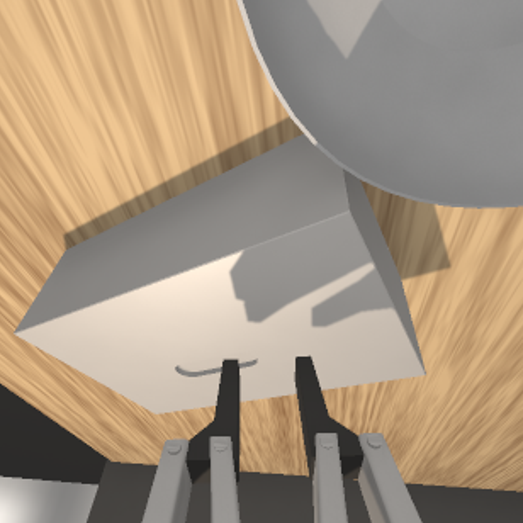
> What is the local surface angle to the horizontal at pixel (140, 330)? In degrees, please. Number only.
0
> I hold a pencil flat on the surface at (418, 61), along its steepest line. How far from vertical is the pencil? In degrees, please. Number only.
57
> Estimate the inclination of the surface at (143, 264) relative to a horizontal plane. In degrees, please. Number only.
90
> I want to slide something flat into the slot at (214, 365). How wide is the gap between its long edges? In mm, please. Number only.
16
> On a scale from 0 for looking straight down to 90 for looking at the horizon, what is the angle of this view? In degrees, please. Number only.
46
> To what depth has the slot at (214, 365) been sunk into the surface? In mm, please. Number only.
3
